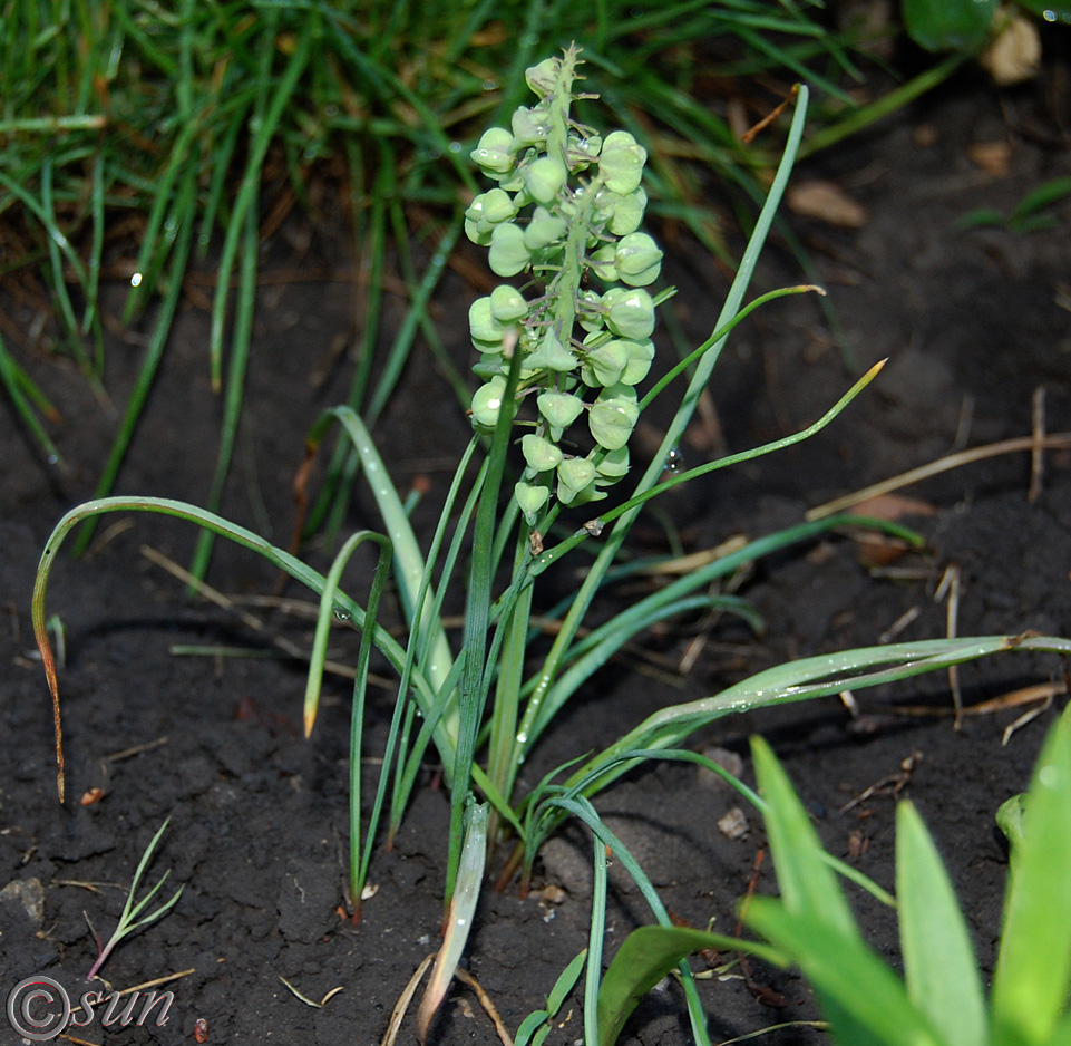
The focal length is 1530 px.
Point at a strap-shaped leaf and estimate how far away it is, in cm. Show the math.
Position in the image: (1039, 907)
Edges: (1023, 1043), (1065, 713)
Apparent span = √((1065 − 1023)² + (1043 − 713)²) = 333 px
Actual span ≈ 5.2 cm
Distance from the camera = focal length × actual span ÷ apparent span = 1530 × 5.2 ÷ 333 = 23.9 cm
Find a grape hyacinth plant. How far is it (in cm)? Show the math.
Position in the image: (568, 320)
Edges: (555, 59), (572, 504)
Apparent span = √((572 − 555)² + (504 − 59)²) = 445 px
Actual span ≈ 8.8 cm
Distance from the camera = focal length × actual span ÷ apparent span = 1530 × 8.8 ÷ 445 = 30.3 cm
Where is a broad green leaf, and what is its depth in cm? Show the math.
Position in the image: (798, 849)
Edges: (751, 739), (843, 936)
Apparent span = √((843 − 751)² + (936 − 739)²) = 217 px
Actual span ≈ 3.4 cm
Distance from the camera = focal length × actual span ÷ apparent span = 1530 × 3.4 ÷ 217 = 24.0 cm
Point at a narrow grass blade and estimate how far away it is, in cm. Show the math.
Position in the image: (677, 422)
Edges: (534, 720), (806, 91)
Apparent span = √((806 − 534)² + (720 − 91)²) = 685 px
Actual span ≈ 15.8 cm
Distance from the camera = focal length × actual span ÷ apparent span = 1530 × 15.8 ÷ 685 = 35.3 cm
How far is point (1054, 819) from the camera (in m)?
0.241
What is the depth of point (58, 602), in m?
0.455
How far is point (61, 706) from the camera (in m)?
0.414
